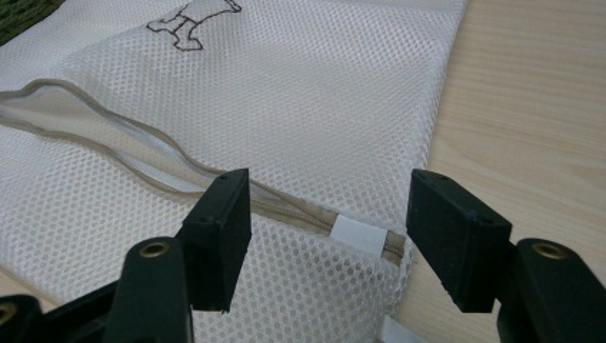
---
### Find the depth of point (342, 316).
approximately 12.6 cm

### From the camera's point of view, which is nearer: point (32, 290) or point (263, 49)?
point (32, 290)

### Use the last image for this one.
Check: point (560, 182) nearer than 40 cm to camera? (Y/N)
Y

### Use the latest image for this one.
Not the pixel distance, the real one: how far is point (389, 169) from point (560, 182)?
approximately 9.0 cm

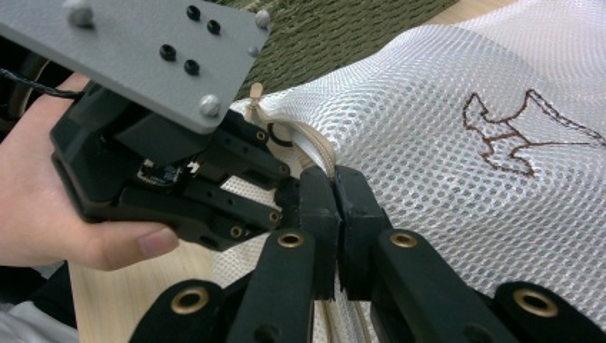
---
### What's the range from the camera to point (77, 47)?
approximately 7.2 cm

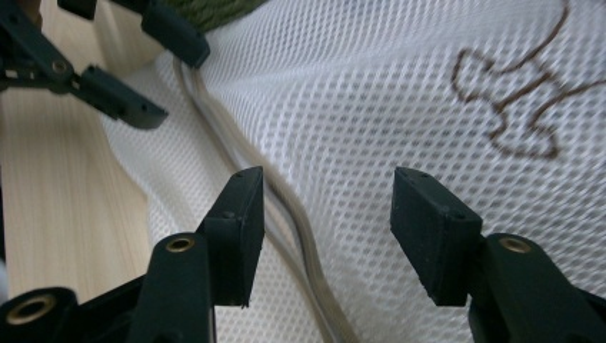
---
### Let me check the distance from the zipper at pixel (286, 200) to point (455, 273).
approximately 10.6 cm

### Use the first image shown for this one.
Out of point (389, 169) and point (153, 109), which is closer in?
point (389, 169)

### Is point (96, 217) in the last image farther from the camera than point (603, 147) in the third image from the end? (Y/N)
Y

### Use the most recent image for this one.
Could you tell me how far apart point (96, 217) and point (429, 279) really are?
approximately 20.9 cm

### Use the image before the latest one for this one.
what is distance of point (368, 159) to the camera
approximately 14.6 cm

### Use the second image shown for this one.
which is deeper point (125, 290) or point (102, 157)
point (125, 290)

